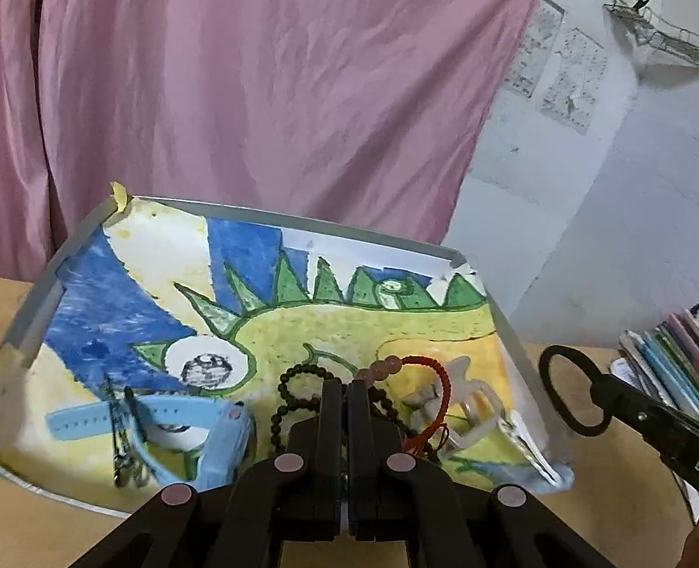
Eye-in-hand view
Depth of the surface at (482, 144) from the viewer? A rough figure will do. Tell me briefly. Around 80 cm.
Say which is more distant from the camera: the surface at (275, 87) or the surface at (129, 269). Tell me briefly. Farther: the surface at (275, 87)
The surface at (477, 516) and the surface at (607, 82): which of them is farther from the lens? Answer in a sentence. My answer is the surface at (607, 82).
Taking depth into account, what's the distance between the surface at (477, 516) and the surface at (482, 144)? A rough figure will do. Tell me briefly. Roughly 89 cm in a straight line.
